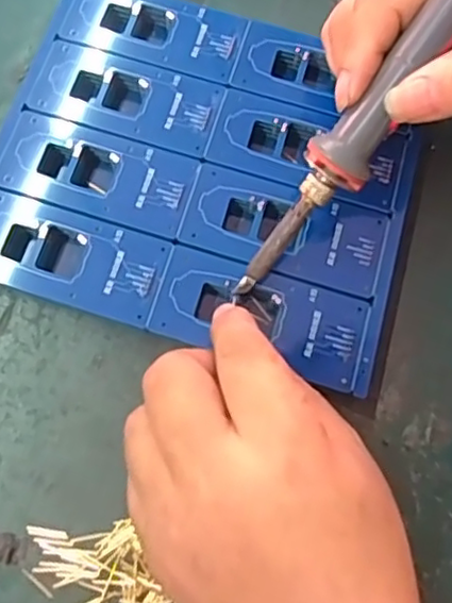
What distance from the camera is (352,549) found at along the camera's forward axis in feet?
0.751

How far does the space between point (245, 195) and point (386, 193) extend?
2.62 inches

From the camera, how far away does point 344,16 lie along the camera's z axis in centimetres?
25.6

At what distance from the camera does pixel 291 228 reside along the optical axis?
11.02 inches

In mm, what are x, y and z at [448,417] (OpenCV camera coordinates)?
(98, 48, 311)

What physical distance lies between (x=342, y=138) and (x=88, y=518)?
0.617 feet

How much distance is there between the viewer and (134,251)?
11.87 inches

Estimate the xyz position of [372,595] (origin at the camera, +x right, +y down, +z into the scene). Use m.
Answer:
(0.046, 0.088, 0.232)

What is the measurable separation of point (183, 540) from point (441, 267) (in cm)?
16.9

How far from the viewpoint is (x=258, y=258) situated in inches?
11.31

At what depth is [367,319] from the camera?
299mm

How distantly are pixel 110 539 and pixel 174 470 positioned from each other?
81 mm

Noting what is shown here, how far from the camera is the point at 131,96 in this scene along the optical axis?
0.314m

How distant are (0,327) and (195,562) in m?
0.140

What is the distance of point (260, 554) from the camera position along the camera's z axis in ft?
0.743

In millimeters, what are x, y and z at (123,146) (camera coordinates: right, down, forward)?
(-49, -74, 310)

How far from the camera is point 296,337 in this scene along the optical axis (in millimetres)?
298

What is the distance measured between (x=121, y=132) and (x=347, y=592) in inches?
8.10
